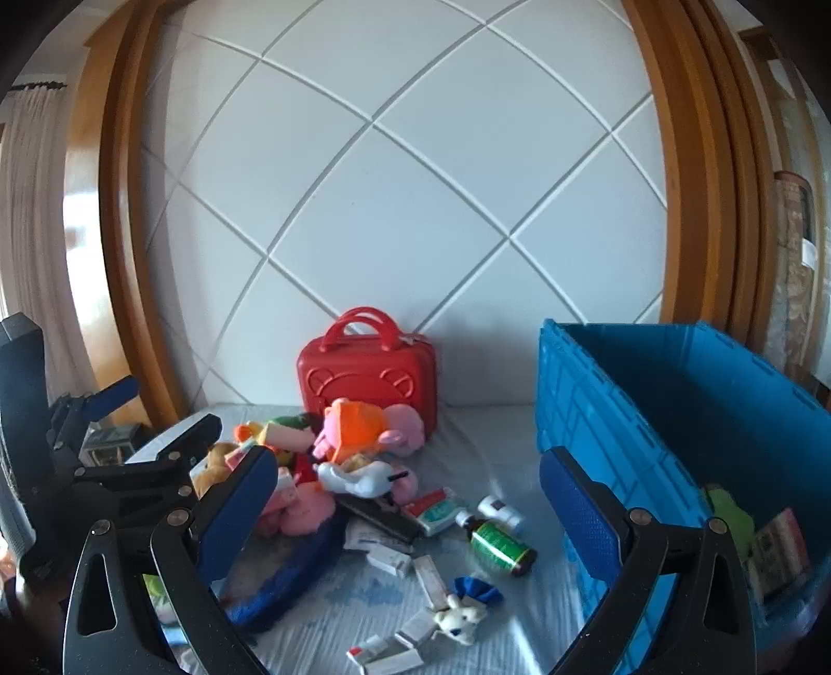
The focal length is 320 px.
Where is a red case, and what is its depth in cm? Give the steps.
Location: (385, 368)
Edge pixels: (301, 351), (435, 379)
Size in pixels = sqrt((435 - 301)**2 + (379 - 351)**2) = 137 px
Real size ~ 29.0 cm
Distance = focal length * real size / size in pixels = 320 * 29.0 / 137 = 67.7 cm
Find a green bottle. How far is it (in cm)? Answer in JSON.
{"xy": [497, 549], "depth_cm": 39.8}
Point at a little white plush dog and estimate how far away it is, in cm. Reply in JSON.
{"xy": [457, 622], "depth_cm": 29.6}
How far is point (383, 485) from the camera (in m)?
0.47
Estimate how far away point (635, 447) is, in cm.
22.6
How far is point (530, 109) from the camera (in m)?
0.55
